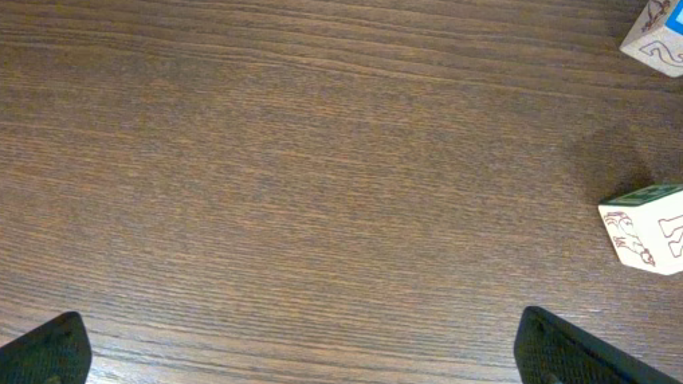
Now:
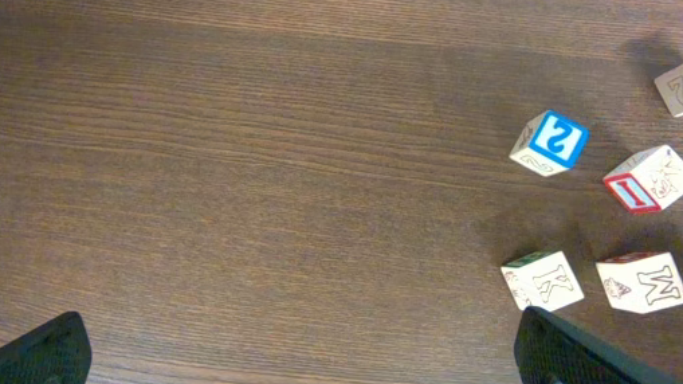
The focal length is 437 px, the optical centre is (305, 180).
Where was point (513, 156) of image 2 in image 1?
[627, 47]
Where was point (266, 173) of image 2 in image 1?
[269, 76]
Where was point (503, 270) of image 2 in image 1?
[603, 210]
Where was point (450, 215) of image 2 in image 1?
[527, 133]
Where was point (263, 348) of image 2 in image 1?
[267, 309]
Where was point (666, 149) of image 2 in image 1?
out of view
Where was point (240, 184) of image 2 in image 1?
[234, 91]
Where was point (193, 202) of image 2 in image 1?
[172, 116]
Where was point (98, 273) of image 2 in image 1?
[52, 210]
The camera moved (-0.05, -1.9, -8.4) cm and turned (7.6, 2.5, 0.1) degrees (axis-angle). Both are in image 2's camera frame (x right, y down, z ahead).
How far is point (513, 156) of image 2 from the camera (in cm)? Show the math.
Match in image 1: (627, 47)
Lens distortion: small
Corrected for the turn = (627, 47) rotated by (-7.6, -2.5, -0.1) degrees = (589, 111)
Parallax in x = 589 - 513 = 76 px
Pixels from centre = 589 - 305 = 284 px
Depth = (focal length × move right - pixels from centre × move ahead) / parallax = (437 × (-0.05) - 284 × (-8.4)) / 76 = (-21.85 - (-2385.6)) / 76 = 2363.75 / 76 = 31.1 cm
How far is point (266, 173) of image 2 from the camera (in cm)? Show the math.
Match in image 1: (269, 76)
Lens distortion: small
Corrected for the turn = (269, 76) rotated by (-7.6, -2.5, -0.1) degrees = (251, 135)
Parallax in y = 135 - 173 = -38 px
Pixels from centre = 135 - 180 = -45 px
Depth = (focal length × move down - pixels from centre × move ahead) / parallax = (437 × (-1.9) - (-45) × (-8.4)) / (-38) = (-830.3 - 378) / (-38) = -1208.3 / (-38) = 31.8 cm
